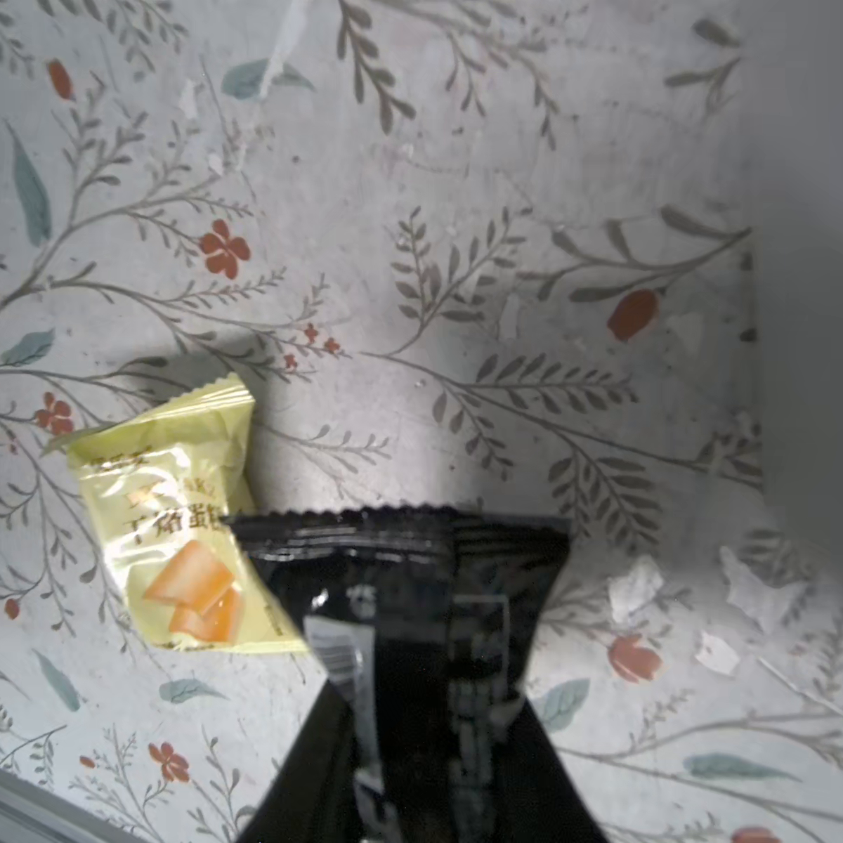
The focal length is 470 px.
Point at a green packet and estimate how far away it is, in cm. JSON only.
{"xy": [155, 466], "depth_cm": 11.9}
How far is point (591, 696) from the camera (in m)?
0.12
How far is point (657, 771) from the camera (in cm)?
12.4
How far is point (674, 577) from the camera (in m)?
0.11
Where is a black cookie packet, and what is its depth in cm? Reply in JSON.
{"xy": [394, 753], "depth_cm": 6.8}
